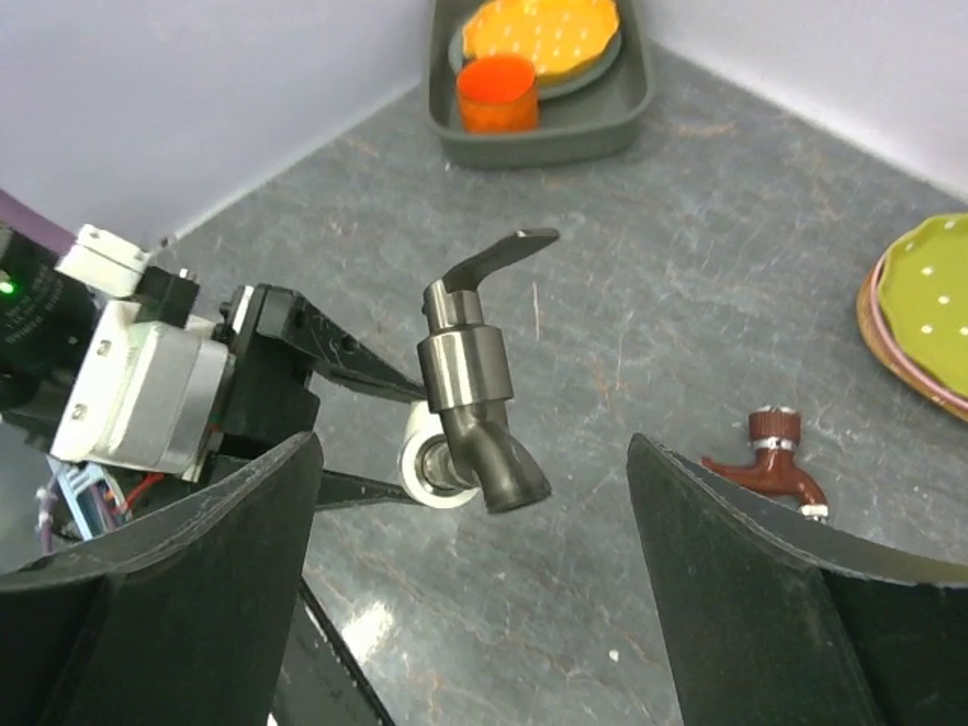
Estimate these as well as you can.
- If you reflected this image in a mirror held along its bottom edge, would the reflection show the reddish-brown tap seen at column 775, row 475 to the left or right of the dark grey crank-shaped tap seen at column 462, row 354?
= right
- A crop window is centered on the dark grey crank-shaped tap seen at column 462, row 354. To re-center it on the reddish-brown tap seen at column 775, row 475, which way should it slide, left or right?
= right
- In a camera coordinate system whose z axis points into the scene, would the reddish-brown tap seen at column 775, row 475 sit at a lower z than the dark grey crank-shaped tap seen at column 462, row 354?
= no
